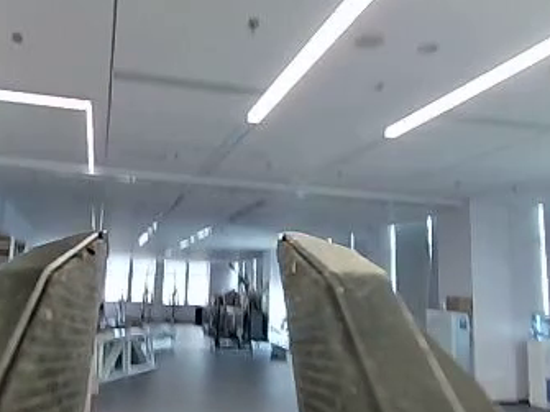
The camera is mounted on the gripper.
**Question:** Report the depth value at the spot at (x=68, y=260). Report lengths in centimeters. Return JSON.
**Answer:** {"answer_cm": 7.3}

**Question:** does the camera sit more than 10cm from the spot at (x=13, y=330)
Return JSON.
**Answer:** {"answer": false}

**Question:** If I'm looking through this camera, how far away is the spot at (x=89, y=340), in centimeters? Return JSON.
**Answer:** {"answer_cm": 8.0}

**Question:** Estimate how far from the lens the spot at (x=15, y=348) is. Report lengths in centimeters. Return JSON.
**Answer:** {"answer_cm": 5.7}

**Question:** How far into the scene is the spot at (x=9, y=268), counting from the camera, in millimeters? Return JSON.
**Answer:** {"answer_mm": 67}

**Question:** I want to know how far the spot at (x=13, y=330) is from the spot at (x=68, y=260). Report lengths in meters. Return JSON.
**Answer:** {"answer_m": 0.016}

